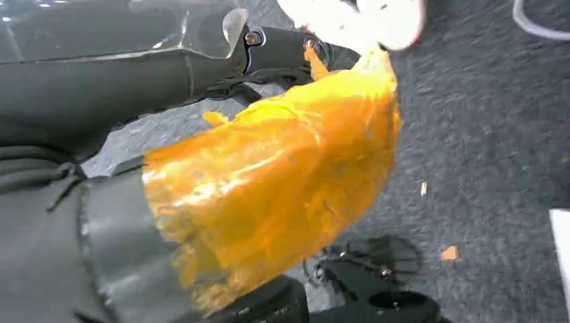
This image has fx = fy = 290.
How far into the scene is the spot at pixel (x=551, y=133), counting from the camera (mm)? 508
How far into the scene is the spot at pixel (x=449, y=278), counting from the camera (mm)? 539
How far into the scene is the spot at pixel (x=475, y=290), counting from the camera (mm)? 521
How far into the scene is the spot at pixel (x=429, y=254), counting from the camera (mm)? 555
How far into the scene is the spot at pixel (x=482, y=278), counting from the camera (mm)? 520
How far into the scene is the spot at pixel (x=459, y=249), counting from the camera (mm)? 537
